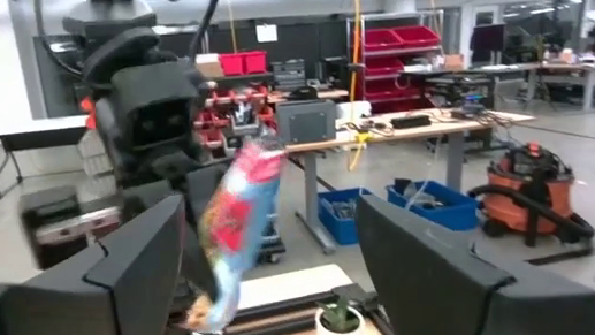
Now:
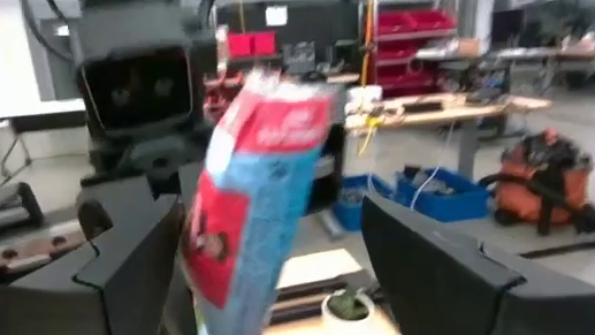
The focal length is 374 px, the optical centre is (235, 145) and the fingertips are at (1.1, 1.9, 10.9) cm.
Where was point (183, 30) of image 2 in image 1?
[189, 84]
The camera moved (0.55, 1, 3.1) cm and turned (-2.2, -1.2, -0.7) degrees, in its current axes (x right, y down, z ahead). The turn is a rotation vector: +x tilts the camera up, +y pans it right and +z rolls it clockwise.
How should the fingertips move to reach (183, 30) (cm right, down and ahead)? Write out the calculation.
Same point in image 1: (189, 84)
Lens distortion: small
With the camera's turn undone = (189, 84) rotated by (2.2, 1.2, 0.7) degrees = (197, 69)
Parallax in y = 69 − 30 = 39 px
Pixels from centre = 69 − 145 = -76 px
Depth = (focal length × move down − pixels from centre × move ahead) ÷ parallax = (374 × 1 − (-76) × 3.1) ÷ 39 = (374 − (-235.6)) ÷ 39 = 609.6 ÷ 39 = 15.6 cm
Right of the camera = (x − centre x) × depth ÷ focal length = (183 − 235) × 15.6 ÷ 374 = -2.2 cm
Down from the camera = (y − centre y) × depth ÷ focal length = (30 − 145) × 15.6 ÷ 374 = -4.8 cm
Offset = (right, down, depth) − fingertips = (-2.2, -4.8, 15.6) − (1.1, 1.9, 10.9) = (-3.3, -6.7, 4.7) cm
Between the fingers? no
